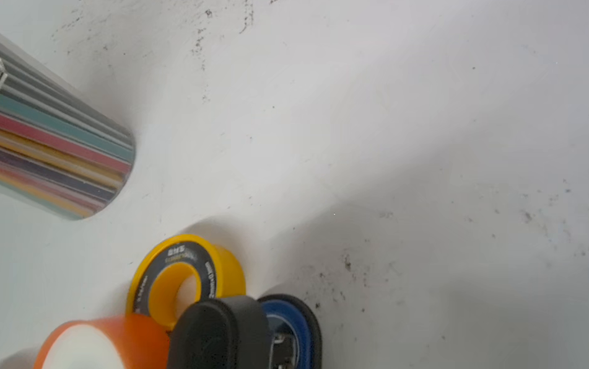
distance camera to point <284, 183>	22.0 cm.
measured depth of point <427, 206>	18.4 cm.
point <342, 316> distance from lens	18.1 cm.
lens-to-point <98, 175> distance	25.2 cm.
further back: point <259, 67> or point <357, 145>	Point <259, 67>.
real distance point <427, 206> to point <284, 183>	7.4 cm.
